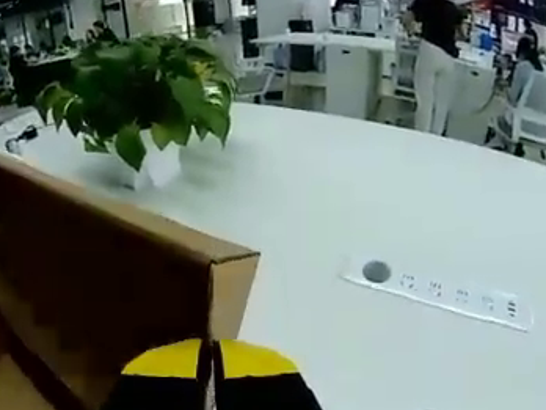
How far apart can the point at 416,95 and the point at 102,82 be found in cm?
249.5

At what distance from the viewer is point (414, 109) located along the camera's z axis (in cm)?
252.1

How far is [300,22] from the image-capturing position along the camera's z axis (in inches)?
174.73

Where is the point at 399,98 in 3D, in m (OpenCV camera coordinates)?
(1.161, -0.925, 2.709)

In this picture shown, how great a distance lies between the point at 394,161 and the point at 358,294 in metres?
0.399

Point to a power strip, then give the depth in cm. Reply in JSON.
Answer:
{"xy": [444, 292], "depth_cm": 38.6}

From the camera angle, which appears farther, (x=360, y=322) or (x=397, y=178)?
(x=397, y=178)

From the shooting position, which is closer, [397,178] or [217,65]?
[217,65]

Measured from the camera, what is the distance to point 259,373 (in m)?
0.086

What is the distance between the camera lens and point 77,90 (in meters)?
0.418

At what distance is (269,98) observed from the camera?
2.937 metres

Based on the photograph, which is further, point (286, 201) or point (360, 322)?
point (286, 201)

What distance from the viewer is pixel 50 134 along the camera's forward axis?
93.7 cm

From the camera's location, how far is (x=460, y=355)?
1.006 feet

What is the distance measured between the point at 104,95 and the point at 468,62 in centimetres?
269.5

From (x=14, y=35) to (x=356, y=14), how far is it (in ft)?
19.721

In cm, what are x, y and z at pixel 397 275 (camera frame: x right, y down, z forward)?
(17.1, 9.4, 41.8)

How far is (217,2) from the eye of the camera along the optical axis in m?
5.148
